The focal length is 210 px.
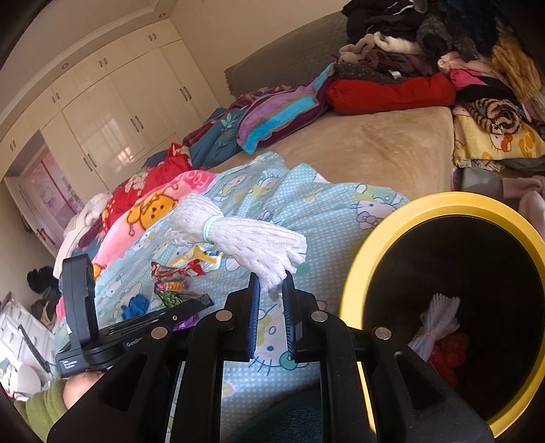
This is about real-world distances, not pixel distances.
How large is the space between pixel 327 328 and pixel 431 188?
0.430 m

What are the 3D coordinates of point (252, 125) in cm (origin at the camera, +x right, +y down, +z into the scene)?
(-6.9, -36.7, 71.9)

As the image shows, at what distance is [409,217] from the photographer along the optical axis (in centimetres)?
19.0

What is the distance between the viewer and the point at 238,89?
188.9 centimetres

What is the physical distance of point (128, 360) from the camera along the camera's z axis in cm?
4.8

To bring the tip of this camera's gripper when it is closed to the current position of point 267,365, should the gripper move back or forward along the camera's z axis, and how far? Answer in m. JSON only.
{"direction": "forward", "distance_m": 0.055}

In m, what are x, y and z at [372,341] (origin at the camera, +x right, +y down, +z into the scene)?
(0.038, 0.045, 0.063)

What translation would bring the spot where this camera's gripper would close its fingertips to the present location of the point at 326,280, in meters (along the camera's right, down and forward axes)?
(0.064, 0.030, 0.103)

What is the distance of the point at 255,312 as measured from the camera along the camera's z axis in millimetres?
86

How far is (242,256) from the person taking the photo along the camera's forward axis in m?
0.122

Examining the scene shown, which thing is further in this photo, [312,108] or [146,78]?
[146,78]

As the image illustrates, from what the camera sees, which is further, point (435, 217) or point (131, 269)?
point (131, 269)

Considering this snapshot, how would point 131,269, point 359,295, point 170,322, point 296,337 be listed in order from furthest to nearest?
point 131,269 > point 170,322 > point 359,295 > point 296,337

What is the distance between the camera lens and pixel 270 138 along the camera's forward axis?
0.732 meters

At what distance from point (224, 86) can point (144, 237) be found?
8.577ft

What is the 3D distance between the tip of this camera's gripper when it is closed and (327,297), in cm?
11.7

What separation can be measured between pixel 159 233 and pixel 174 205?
0.127m

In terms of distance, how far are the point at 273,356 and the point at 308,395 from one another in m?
0.059

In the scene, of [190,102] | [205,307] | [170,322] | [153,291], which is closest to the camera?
[170,322]

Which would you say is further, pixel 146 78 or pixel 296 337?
pixel 146 78

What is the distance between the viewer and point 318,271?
24.4 cm

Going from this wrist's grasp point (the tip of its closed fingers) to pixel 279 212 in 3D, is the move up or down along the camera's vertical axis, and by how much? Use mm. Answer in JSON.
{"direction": "up", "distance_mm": 55}

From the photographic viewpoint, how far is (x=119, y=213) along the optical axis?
71.2 centimetres

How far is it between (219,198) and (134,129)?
2550 millimetres

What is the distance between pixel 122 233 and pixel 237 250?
67.6cm

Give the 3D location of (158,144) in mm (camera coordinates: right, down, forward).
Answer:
(-1503, -1066, 2370)

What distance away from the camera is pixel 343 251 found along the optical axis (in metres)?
0.248
